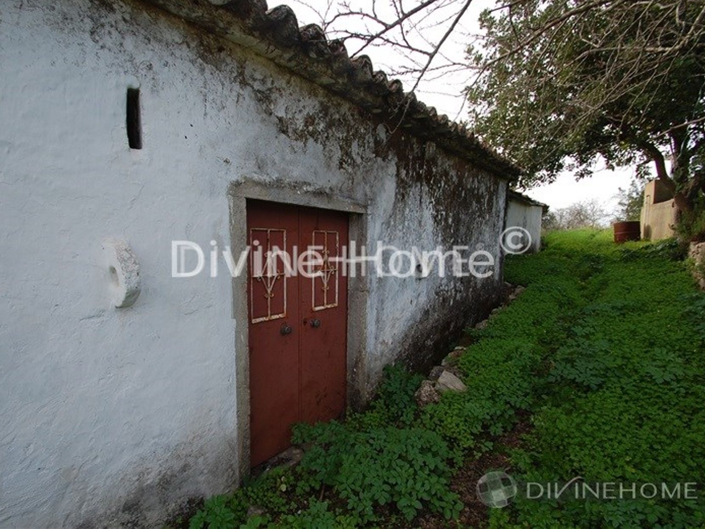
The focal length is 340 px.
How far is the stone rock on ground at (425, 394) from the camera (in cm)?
372.9
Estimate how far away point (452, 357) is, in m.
4.707
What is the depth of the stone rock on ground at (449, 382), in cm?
383.0
